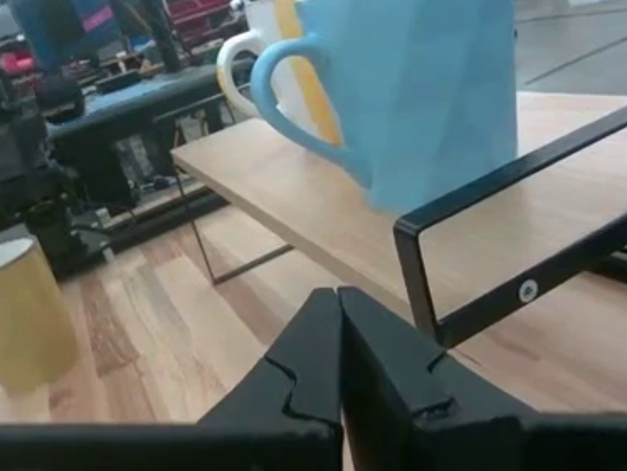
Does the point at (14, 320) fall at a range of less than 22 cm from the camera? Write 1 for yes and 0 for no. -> 0
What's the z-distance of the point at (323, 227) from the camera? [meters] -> The camera is 0.252 m from the point at (323, 227).
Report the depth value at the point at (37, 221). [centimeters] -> The point at (37, 221) sits about 67.5 cm away.
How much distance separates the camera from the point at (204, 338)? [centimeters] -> I'd estimate 47.9 cm.
